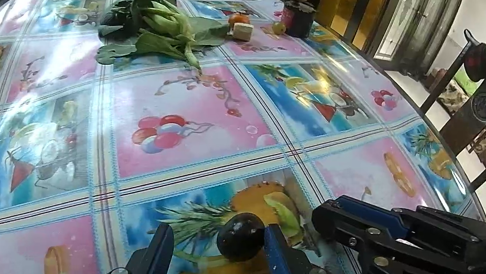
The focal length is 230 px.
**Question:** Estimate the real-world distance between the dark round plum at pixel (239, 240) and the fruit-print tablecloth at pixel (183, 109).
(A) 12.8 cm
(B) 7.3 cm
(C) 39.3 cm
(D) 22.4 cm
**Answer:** A

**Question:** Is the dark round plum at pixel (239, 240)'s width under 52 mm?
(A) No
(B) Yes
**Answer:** B

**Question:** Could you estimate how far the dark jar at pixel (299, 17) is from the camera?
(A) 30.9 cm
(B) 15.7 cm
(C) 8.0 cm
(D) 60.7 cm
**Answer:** A

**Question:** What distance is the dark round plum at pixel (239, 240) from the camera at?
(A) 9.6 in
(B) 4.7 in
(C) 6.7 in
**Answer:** B

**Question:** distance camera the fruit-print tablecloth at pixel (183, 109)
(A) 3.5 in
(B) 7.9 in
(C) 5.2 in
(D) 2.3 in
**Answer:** B

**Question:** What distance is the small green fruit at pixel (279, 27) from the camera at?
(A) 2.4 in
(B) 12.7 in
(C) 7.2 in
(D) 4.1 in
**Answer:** B

